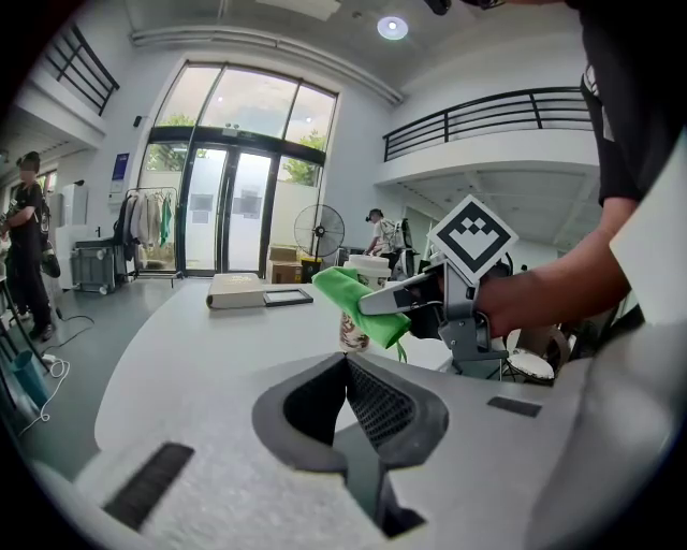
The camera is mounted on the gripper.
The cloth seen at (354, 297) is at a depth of 228 mm.
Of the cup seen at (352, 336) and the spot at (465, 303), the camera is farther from the cup seen at (352, 336).
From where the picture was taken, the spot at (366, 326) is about 211 mm away.
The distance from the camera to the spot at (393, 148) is 3156 mm.
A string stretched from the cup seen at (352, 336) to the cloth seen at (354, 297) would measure 119 mm.
